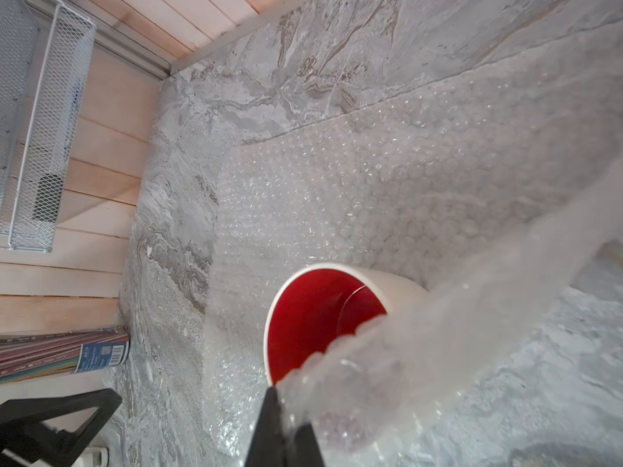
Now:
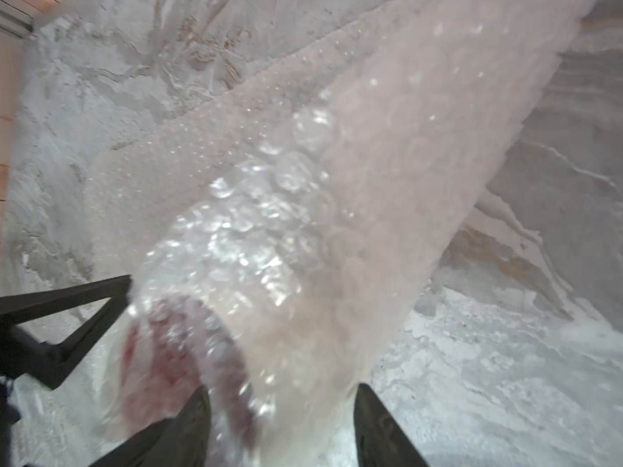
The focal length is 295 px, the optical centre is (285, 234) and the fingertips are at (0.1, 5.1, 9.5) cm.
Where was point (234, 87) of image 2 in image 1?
[349, 111]
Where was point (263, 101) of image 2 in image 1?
[375, 122]
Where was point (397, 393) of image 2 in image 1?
[505, 381]
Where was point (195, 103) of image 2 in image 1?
[312, 124]
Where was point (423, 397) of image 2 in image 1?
[535, 386]
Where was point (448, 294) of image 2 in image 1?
[564, 290]
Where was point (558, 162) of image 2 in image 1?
out of view
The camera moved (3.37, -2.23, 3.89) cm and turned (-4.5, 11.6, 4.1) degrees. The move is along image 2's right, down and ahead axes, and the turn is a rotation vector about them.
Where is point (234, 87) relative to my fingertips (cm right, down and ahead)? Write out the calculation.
Match in image 1: (349, 111)
Lens distortion: small
Without the rotation = (349, 111) rotated by (4.5, -11.6, -4.1) degrees = (280, 83)
Shift in x = 280 - 234 = 46 px
Pixels from centre = 280 - 285 = -5 px
Depth = (focal length × move right - pixels from centre × move ahead) / shift = (295 × 3.37 - (-5) × 3.89) / 46 = (994.15 - (-19.45)) / 46 = 1013.6 / 46 = 22.0 cm
Right of the camera ≈ -3.8 cm
Down from the camera ≈ -10.3 cm
Offset = (right, down, depth) - fingertips = (-3.8, -10.3, 22.0) - (0.1, 5.1, 9.5) = (-3.9, -15.4, 12.5) cm
Would closing now pinch that exact spot? no
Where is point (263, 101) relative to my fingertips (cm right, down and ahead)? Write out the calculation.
Match in image 1: (375, 122)
Lens distortion: small
Without the rotation = (375, 122) rotated by (4.5, -11.6, -4.1) degrees = (306, 95)
Shift in x = 306 - 263 = 43 px
Pixels from centre = 306 - 285 = 21 px
Depth = (focal length × move right - pixels from centre × move ahead) / shift = (295 × 3.37 - 21 × 3.89) / 43 = (994.15 - 81.69) / 43 = 912.46 / 43 = 21.2 cm
Right of the camera ≈ -1.6 cm
Down from the camera ≈ -9.0 cm
Offset = (right, down, depth) - fingertips = (-1.6, -9.0, 21.2) - (0.1, 5.1, 9.5) = (-1.7, -14.1, 11.7) cm
Would closing now pinch that exact spot? no
